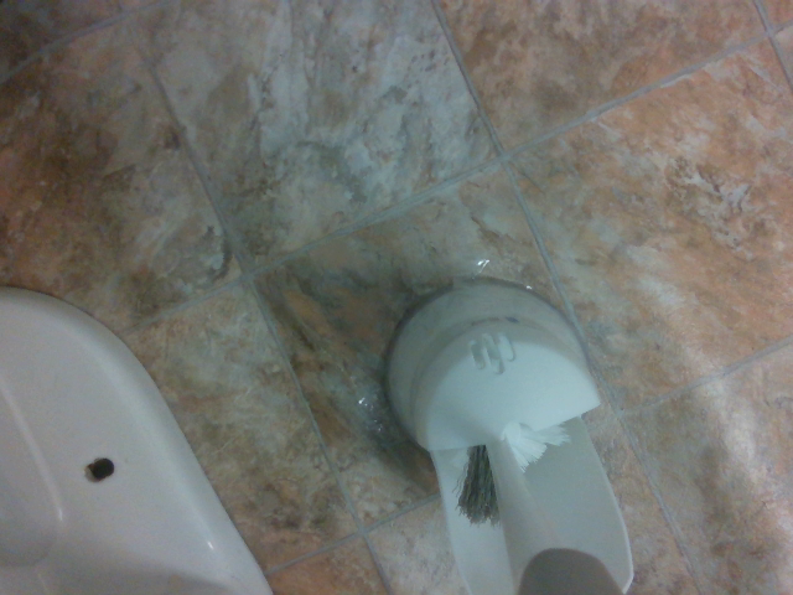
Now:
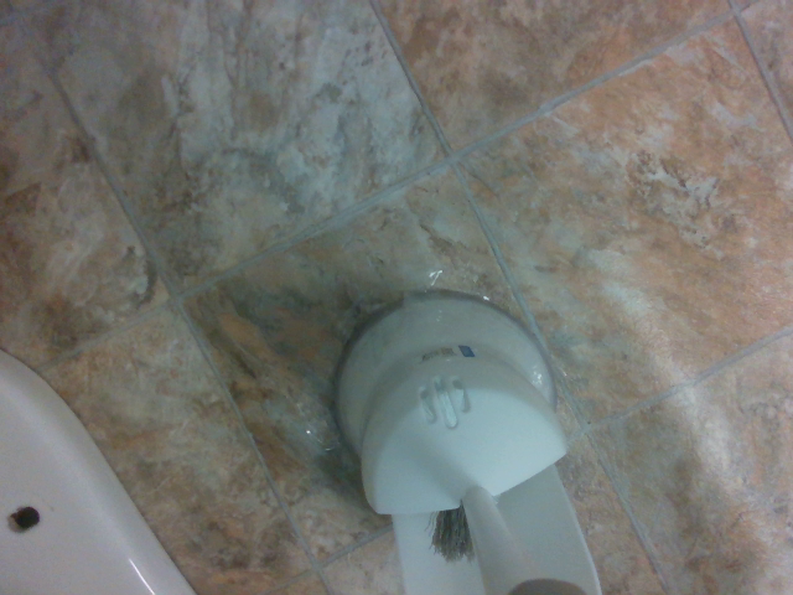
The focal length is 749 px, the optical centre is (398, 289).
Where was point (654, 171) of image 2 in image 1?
[691, 176]
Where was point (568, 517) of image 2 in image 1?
[600, 477]
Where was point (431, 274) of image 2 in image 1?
[479, 263]
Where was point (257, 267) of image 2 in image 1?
[321, 249]
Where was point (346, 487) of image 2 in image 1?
[392, 457]
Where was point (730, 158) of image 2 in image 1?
[761, 166]
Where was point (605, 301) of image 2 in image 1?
[641, 294]
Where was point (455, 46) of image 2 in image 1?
[511, 55]
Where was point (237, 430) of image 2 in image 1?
[295, 398]
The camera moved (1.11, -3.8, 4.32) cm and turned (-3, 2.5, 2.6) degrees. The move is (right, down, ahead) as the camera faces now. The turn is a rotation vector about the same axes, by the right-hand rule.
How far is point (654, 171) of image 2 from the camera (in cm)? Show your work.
Match in image 1: (691, 176)
Lens distortion: small
Corrected for the turn = (691, 176) rotated by (3, -2.5, -2.6) degrees = (650, 125)
Shift in y = 125 - 171 = -46 px
Pixels from centre = 125 - 289 = -164 px
Depth = (focal length * move down - pixels from centre * move ahead) / shift = (749 * (-3.8) - (-164) * 4.32) / (-46) = (-2846.2 - (-708.48)) / (-46) = -2137.72 / (-46) = 46.5 cm
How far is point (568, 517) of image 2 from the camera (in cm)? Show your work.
Match in image 1: (600, 477)
Lens distortion: small
Corrected for the turn = (600, 477) rotated by (3, -2.5, -2.6) degrees = (570, 426)
Shift in y = 426 - 517 = -91 px
Pixels from centre = 426 - 289 = 137 px
Depth = (focal length * move down - pixels from centre * move ahead) / shift = (749 * (-3.8) - 137 * 4.32) / (-91) = (-2846.2 - 591.84) / (-91) = -3438.04 / (-91) = 37.8 cm
